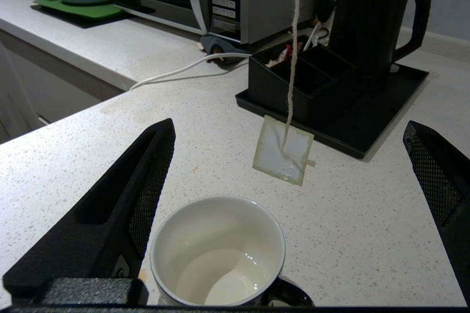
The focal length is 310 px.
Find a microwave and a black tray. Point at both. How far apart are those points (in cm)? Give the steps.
Microwave: pixel (227, 4), depth ≈ 65.7 cm
Black tray: pixel (348, 131), depth ≈ 47.7 cm
Offset in the image plane ≈ 34.5 cm
Depth offset = 65.7 − 47.7 = 18.0 cm
Straight-line distance = √(offset in the image plane² + depth offset²) = √(34.5² + 18.0²) = 38.9 cm
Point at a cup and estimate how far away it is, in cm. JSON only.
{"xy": [218, 244], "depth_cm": 26.8}
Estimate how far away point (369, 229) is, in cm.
34.6
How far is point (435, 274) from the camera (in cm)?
30.5
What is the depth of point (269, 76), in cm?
47.4
